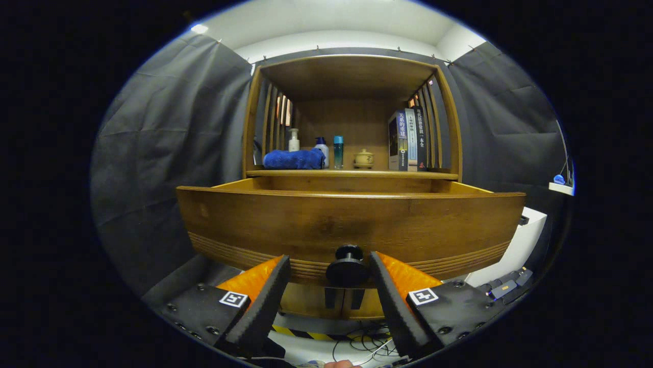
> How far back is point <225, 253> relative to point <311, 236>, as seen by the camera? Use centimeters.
It's 2.7 cm farther away.
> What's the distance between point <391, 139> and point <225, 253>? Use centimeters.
Just about 71.5 cm.
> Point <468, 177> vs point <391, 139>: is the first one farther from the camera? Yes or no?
Yes
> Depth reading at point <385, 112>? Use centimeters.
Depth: 68.0 cm.
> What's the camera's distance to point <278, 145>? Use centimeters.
It's roughly 59.7 cm from the lens.
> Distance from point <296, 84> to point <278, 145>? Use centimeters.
~30.0 cm
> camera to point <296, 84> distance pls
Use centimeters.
I'd say 51.5 cm.
